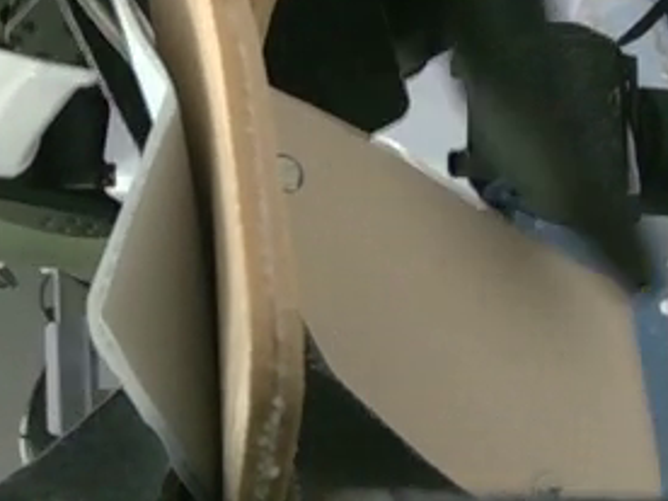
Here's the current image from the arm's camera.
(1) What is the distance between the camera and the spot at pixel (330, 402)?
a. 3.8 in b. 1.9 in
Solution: a. 3.8 in
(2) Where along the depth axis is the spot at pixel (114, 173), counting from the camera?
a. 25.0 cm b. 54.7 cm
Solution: b. 54.7 cm
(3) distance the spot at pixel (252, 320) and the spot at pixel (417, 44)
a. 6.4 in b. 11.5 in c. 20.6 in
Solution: a. 6.4 in
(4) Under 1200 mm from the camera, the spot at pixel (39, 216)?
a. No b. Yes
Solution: b. Yes
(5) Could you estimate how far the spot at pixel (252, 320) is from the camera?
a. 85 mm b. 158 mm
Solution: a. 85 mm
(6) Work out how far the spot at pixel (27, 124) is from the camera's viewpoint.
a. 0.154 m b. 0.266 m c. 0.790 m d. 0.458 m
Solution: d. 0.458 m
